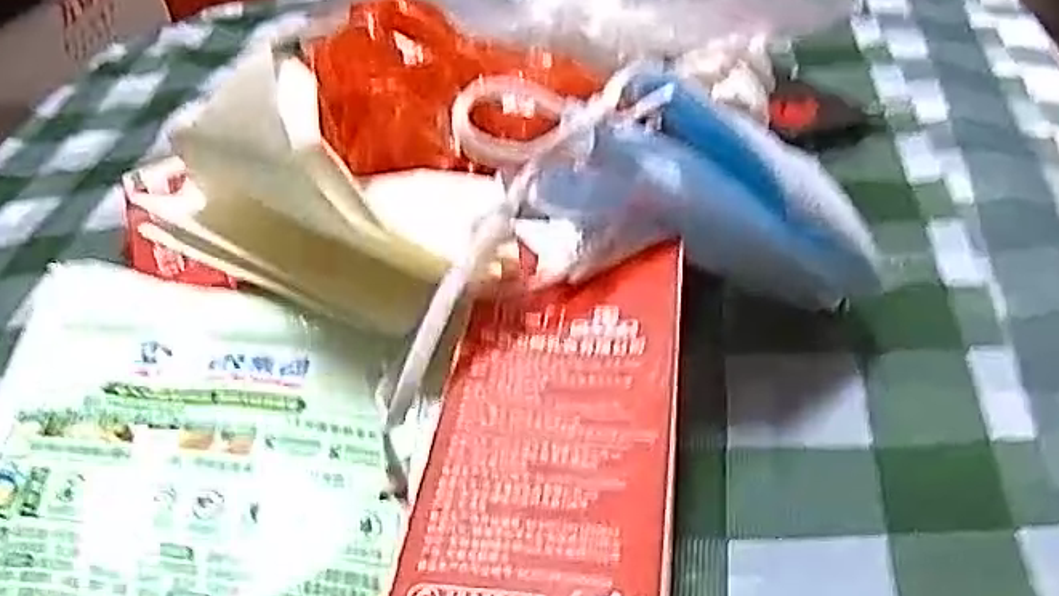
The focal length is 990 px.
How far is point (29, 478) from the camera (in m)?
0.176
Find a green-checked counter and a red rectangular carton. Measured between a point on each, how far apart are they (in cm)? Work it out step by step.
Green-checked counter: pixel (909, 491), depth ≈ 20.2 cm
Red rectangular carton: pixel (556, 539), depth ≈ 14.1 cm
Difference across the image ≈ 7.5 cm
Depth difference = 20.2 − 14.1 = 6.1 cm
Distance = √(difference across the image² + depth difference²) = √(7.5² + 6.1²) = 9.7 cm
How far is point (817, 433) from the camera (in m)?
0.219
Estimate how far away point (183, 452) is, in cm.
17.7
